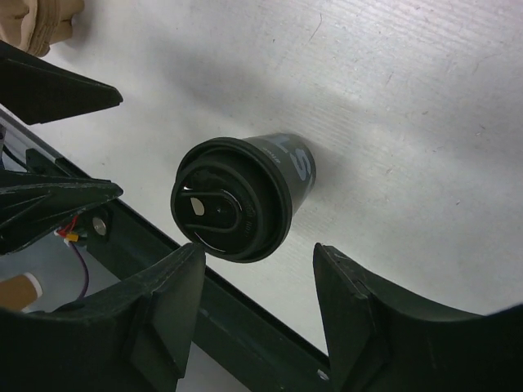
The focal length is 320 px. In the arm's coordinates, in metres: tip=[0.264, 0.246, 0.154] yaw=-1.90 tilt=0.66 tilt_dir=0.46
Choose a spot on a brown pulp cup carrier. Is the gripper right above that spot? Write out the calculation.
Brown pulp cup carrier: pixel (33, 24)
Spot straight below the gripper: (342, 152)
Offset right in the picture ≈ -0.302 m
Offset up in the picture ≈ 0.101 m
Picture right, in the arm's axes = (cos(yaw), sin(yaw)) = (cos(-1.90), sin(-1.90)) = (-0.323, -0.946)
Picture up, in the arm's axes = (-sin(yaw), cos(yaw)) = (0.946, -0.323)
Move = offset right · picture right + offset up · picture up = -0.302 · (-0.323, -0.946) + 0.101 · (0.946, -0.323) = (0.193, 0.253) m
New position = tip + move = (0.264, 0.246) + (0.193, 0.253) = (0.457, 0.499) m
Length of the move = √(0.193² + 0.253²) = 0.318 m
Lined up (within 0.02 m)? 0.318 ≥ 0.02, so no
